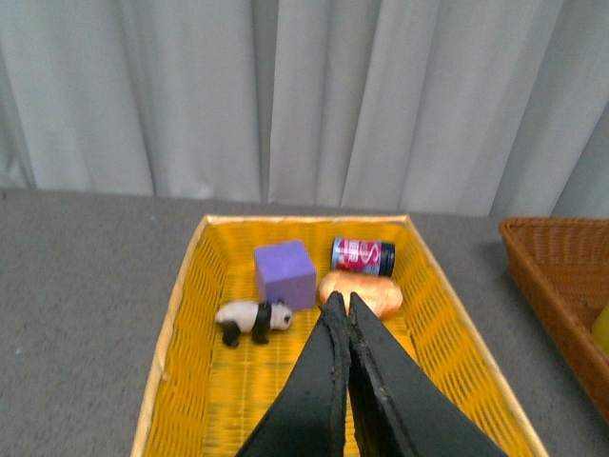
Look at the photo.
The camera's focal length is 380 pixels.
Measured from the camera, the point at <546, 434> is 349mm away.
The z-distance from the camera to the point at <171, 388> is 304mm.
The point at <286, 261> lies at roughly 422mm from the camera.
The estimated depth of the point at <147, 327> from the camera is 421mm.
The point at <171, 388> and the point at <266, 62> are 439mm apart.
